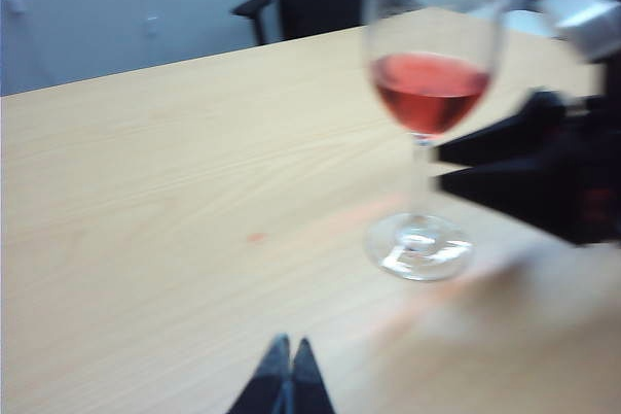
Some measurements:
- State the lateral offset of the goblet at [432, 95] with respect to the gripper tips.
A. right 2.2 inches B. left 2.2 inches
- A
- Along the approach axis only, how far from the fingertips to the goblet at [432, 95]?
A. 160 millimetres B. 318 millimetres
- A
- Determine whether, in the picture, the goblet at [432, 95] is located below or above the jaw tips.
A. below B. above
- B
